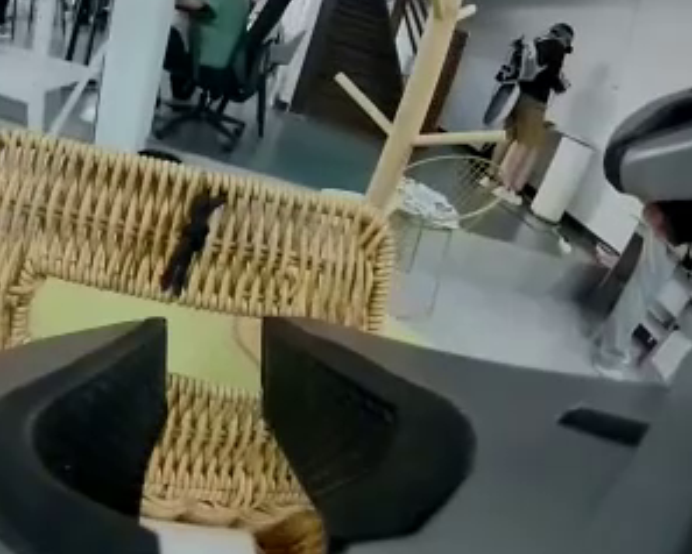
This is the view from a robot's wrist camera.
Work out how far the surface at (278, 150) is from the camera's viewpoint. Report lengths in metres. 2.12 metres.
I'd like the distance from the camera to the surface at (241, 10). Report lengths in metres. 1.34 metres.
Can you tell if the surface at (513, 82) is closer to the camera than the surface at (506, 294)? No.
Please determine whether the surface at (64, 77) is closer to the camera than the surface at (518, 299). Yes.
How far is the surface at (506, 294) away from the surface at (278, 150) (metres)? 1.77 metres.
